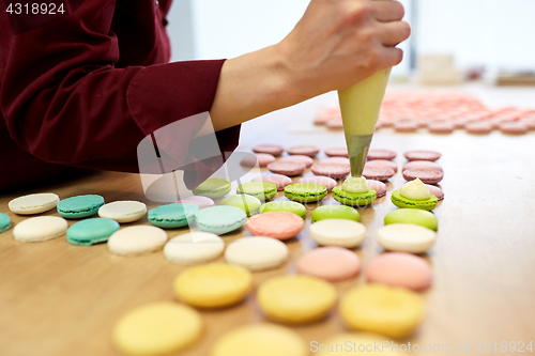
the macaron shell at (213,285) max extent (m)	0.051
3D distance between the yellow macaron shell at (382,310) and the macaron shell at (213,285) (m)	0.108
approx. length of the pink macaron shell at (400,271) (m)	0.044
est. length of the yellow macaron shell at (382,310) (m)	0.051
